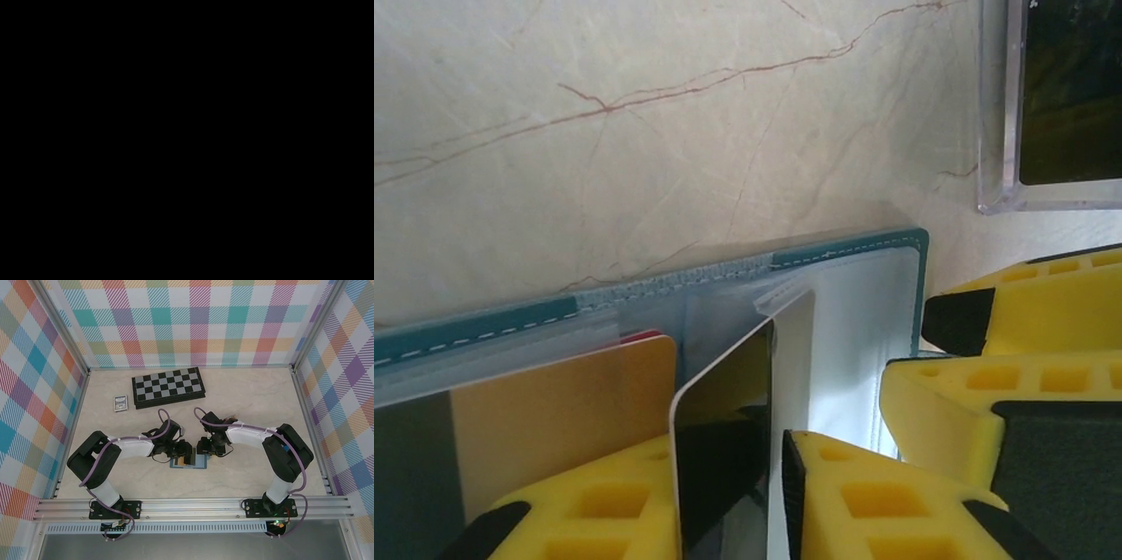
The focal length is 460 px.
Should the hand be moved left or right to match up with the tan card at <562, 408>?
Answer: It's left for the tan card at <562, 408>.
how about the dark card at <726, 448>, up or down from the gripper's centerline in the gripper cam?
Answer: Move the hand up.
Vertical misalignment, gripper frame, to the tan card at <562, 408>: how much and which way? (Unit: centimetres) No need to be exact.
Answer: Around 2cm up, I think.
Tell me the distance between the camera and the tan card at <562, 408>. (Unit: centimetres) No need to be exact.
Answer: The camera is 7cm from the tan card at <562, 408>.
